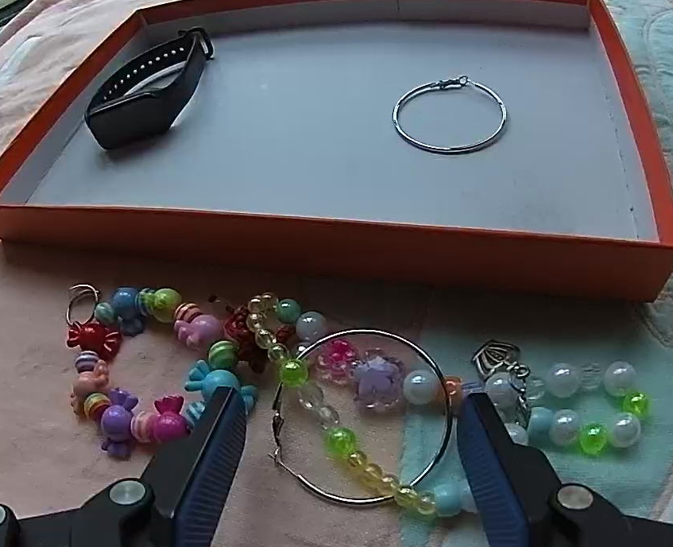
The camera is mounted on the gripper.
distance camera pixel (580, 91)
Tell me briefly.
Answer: It's roughly 8 in from the lens.
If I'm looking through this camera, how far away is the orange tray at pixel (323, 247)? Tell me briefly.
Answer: Maybe 6 in.
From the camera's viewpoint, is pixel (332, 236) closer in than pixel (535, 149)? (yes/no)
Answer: yes
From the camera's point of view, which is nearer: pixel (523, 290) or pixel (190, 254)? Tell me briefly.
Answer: I'd say pixel (523, 290).
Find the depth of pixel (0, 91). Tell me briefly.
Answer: Somewhere near 14 in.
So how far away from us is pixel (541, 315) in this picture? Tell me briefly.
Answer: Depth: 5 in.
